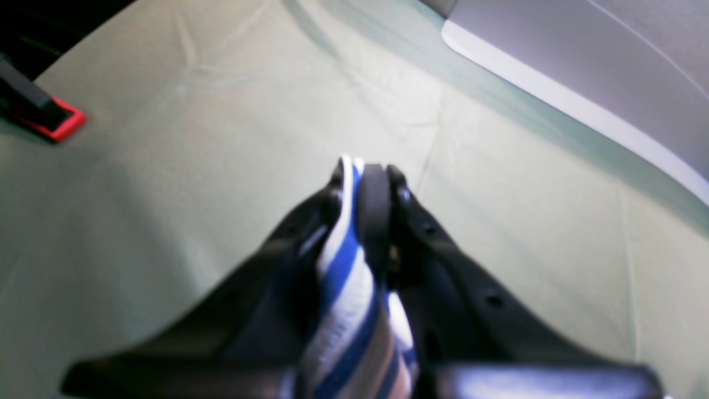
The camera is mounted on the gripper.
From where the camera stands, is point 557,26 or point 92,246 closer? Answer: Point 92,246.
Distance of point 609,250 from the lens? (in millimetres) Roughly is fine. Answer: 326mm.
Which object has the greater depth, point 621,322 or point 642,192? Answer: Point 642,192.
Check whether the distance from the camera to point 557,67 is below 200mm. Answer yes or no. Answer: No.
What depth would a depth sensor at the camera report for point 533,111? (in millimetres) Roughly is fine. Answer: 408mm.
